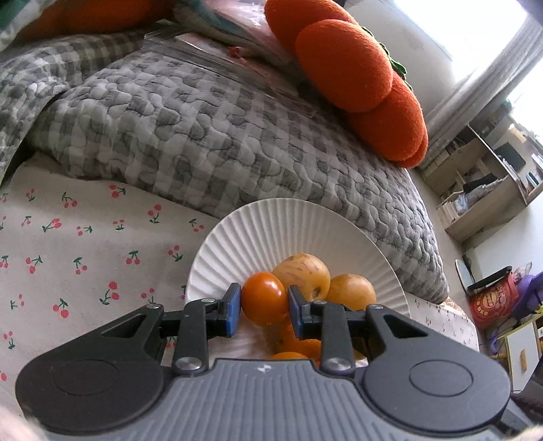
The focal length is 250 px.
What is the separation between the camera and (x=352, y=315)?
0.096 metres

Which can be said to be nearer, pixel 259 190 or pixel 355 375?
pixel 355 375

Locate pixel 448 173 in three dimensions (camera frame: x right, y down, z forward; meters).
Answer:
(1.656, -0.527, 1.781)

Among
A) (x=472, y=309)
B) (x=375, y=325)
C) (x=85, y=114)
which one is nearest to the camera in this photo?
(x=375, y=325)

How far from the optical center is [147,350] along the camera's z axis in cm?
6.6

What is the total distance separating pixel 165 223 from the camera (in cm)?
20.0

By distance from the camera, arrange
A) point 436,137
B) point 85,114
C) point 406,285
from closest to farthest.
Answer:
point 85,114 < point 406,285 < point 436,137

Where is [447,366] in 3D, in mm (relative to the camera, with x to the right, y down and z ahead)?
(51, 37, 48)

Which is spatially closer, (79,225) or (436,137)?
(79,225)

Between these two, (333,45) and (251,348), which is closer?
(251,348)

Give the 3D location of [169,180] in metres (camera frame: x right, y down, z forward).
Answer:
(-0.080, -0.044, 0.203)

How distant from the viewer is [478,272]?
4.430 feet

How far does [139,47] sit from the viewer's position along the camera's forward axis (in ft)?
0.945

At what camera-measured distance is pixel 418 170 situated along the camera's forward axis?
1.965 m

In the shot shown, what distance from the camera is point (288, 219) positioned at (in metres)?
0.219

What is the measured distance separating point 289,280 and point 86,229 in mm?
162

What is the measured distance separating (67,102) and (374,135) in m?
0.351

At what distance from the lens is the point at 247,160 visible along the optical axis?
21.0 cm

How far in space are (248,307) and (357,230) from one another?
15.2 cm

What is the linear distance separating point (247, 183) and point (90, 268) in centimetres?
14.6

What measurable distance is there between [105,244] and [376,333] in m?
0.187

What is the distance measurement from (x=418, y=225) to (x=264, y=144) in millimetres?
233

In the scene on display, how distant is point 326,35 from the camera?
0.693 feet
